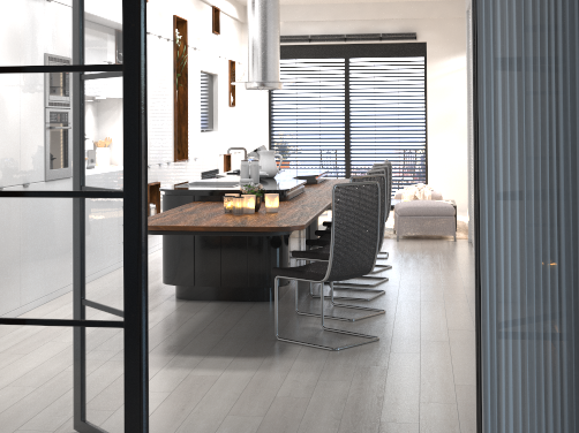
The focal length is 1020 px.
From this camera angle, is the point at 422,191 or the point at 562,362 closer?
the point at 562,362

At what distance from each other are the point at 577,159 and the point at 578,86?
25 cm

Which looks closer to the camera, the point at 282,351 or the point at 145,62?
the point at 145,62

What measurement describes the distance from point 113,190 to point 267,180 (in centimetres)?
512

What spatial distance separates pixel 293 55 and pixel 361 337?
34.4 feet

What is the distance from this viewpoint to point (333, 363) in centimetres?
604

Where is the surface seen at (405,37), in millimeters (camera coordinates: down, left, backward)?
(-2857, -1851, -16208)

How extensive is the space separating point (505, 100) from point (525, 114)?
0.09 meters

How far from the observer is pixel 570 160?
142 inches

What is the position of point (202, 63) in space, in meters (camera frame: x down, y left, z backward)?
(-2.05, 1.17, -13.59)

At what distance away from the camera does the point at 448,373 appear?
5803mm

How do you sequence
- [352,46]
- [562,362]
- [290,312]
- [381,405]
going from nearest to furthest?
1. [562,362]
2. [381,405]
3. [290,312]
4. [352,46]

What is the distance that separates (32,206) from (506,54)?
1977 mm

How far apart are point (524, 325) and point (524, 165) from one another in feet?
1.85

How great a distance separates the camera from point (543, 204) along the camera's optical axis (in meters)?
3.67

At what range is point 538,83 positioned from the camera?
3607 mm

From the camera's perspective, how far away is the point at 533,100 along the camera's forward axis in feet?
11.9

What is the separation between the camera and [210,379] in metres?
5.65

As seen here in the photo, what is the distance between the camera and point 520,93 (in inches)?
143

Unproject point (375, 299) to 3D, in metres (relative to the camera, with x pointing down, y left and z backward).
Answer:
(0.65, -0.67, -8.18)

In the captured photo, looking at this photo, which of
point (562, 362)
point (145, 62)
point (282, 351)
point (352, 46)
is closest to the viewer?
point (562, 362)

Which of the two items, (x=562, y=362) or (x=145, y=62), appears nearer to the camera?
(x=562, y=362)

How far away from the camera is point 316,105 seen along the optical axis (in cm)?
1689
